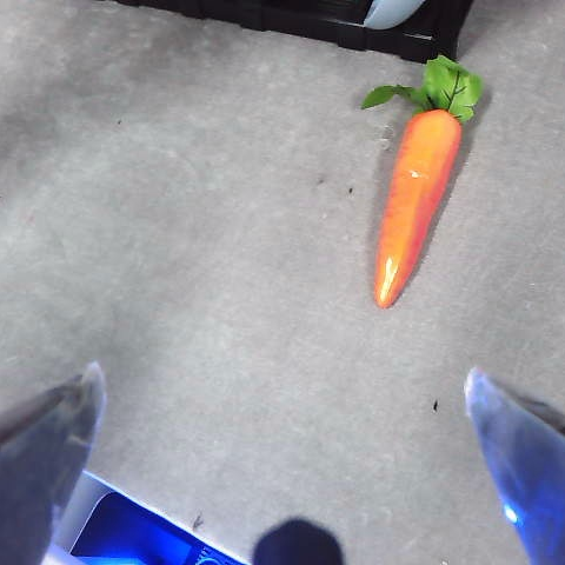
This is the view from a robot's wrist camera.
Operator: Are you pointing at the carrot at pixel (413,200) closely enough that the miss is under 5 cm? (yes/no)
Robot: No
Operator: Say the depth of the carrot at pixel (413,200).
Robot: Roughly 35.1 cm
